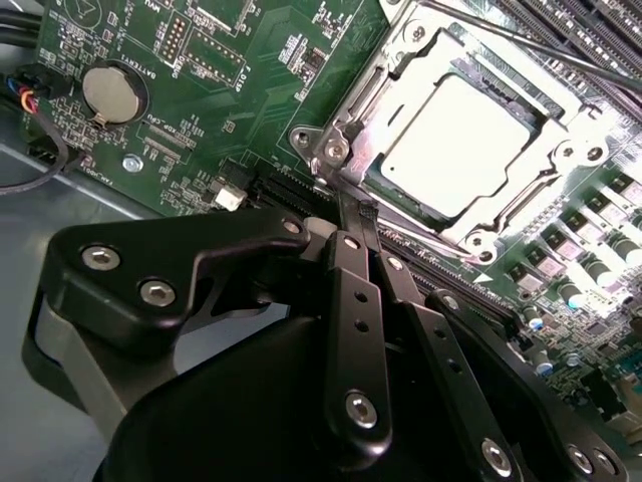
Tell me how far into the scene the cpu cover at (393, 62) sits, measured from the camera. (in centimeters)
Roughly 13.0 centimeters.
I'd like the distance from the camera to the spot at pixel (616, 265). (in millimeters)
I'd say 171 millimeters.
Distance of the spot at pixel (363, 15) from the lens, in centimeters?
It's about 12.8 centimeters away.
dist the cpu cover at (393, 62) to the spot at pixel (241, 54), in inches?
roughly 2.1 inches
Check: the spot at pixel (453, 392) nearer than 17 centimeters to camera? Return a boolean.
True
